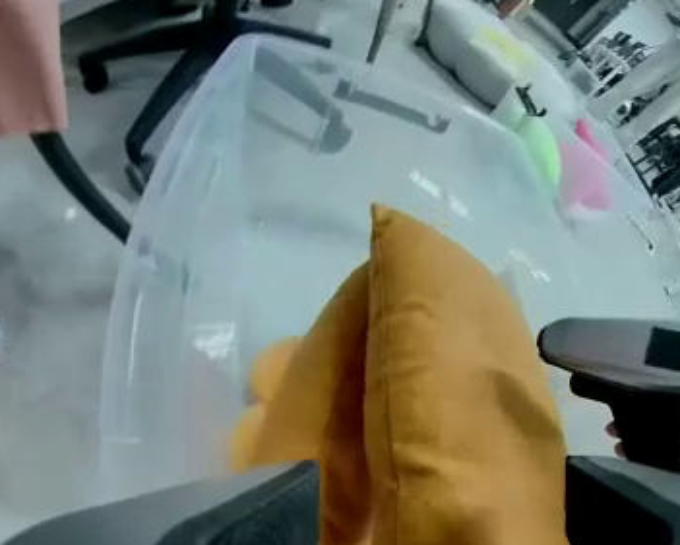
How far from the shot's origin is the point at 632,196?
702mm

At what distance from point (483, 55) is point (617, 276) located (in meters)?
1.120

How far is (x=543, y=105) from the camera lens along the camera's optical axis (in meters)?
0.673

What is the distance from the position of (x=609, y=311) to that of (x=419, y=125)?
1.015 m

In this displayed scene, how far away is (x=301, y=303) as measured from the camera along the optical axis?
49.1 centimetres

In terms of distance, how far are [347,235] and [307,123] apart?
8.57 inches

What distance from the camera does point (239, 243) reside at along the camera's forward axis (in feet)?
1.686

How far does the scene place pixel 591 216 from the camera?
0.868 m

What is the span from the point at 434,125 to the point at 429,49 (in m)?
1.191

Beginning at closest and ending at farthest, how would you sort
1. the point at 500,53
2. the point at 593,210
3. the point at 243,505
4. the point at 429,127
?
the point at 243,505
the point at 429,127
the point at 593,210
the point at 500,53

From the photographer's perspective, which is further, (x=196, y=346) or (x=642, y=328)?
(x=196, y=346)

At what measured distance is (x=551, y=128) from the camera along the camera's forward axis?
676 millimetres

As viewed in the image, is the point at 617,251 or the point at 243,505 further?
the point at 617,251

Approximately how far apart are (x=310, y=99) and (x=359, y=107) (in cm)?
6.6

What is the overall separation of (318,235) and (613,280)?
120.9 centimetres

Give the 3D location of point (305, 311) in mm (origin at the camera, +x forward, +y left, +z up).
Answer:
(488, 57, -61)

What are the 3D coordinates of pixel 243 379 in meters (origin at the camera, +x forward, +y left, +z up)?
(0.413, 0.142, -0.144)

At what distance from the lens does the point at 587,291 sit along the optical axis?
30.68 inches

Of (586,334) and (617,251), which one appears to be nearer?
(586,334)

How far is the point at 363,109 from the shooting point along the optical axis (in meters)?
0.404

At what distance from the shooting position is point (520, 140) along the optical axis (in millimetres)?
403

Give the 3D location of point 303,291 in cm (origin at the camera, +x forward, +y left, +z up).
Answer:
(50.2, 6.1, -3.1)

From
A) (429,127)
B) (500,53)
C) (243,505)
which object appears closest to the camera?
(243,505)
